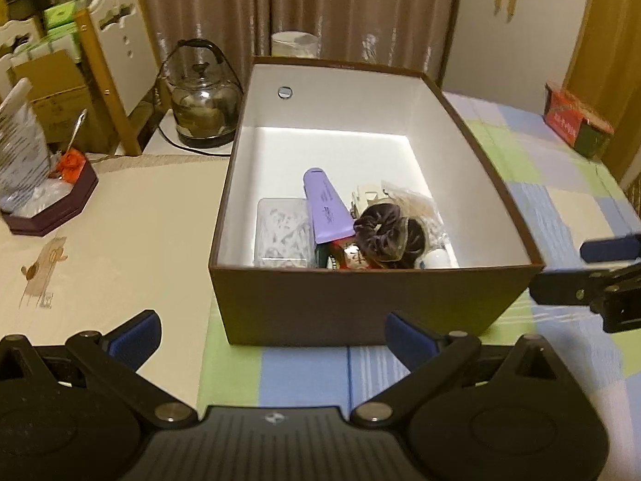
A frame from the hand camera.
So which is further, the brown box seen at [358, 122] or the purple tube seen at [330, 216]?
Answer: The brown box.
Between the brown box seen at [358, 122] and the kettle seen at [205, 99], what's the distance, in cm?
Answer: 61.4 cm.
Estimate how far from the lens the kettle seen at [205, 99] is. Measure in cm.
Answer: 95.3 cm.
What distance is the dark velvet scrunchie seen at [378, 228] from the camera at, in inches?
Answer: 12.0 in.
